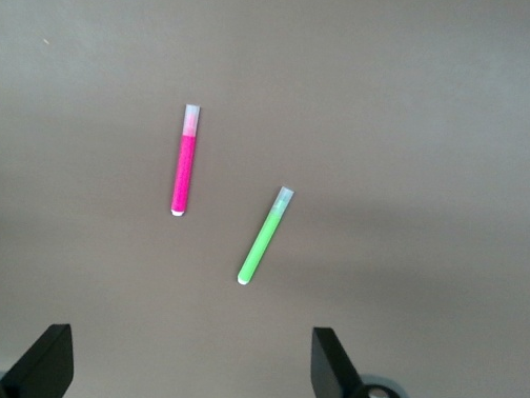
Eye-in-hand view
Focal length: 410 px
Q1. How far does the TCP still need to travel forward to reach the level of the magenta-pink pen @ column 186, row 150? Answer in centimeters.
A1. 32 centimeters

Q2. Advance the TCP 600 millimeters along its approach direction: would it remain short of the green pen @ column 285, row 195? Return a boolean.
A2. false

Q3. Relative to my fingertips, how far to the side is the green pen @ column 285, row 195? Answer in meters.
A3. right: 0.09 meters

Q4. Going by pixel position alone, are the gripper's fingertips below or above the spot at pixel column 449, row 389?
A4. above

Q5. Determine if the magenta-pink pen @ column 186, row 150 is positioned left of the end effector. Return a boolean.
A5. true

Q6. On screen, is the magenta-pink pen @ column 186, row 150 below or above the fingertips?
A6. above

